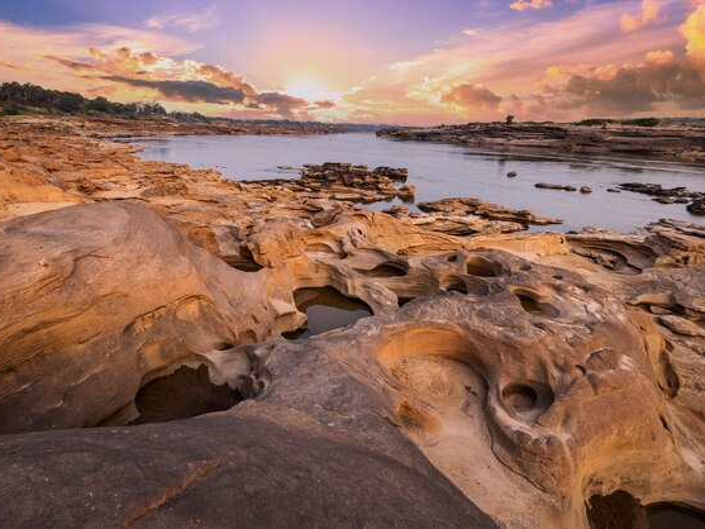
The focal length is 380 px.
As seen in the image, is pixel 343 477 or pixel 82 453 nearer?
pixel 82 453

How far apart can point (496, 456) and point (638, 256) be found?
17028mm

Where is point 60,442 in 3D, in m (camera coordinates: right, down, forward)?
(-2.21, 1.35, 2.94)

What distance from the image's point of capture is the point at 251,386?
6.95m

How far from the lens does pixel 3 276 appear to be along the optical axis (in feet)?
18.0

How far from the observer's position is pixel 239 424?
3887mm

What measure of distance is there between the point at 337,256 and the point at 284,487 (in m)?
13.0

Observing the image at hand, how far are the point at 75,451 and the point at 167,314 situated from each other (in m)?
5.65

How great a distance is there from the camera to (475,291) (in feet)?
39.8

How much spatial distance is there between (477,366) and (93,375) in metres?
7.52

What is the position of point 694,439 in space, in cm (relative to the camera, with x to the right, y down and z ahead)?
(684, 351, 753)

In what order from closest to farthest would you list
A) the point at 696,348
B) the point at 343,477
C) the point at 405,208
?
the point at 343,477
the point at 696,348
the point at 405,208

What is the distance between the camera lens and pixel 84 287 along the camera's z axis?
6471 millimetres

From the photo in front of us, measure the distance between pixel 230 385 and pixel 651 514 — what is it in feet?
26.4

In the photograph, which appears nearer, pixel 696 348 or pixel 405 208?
pixel 696 348

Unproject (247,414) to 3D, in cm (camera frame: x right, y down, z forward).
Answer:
(-126, 180, 461)

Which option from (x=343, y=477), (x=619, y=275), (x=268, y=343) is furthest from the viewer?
(x=619, y=275)

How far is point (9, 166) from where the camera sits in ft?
40.9

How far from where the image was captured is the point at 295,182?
3792 centimetres

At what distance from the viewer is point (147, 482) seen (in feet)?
8.73

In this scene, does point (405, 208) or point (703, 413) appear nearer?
point (703, 413)

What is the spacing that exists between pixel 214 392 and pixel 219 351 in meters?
1.17

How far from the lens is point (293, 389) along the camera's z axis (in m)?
5.65
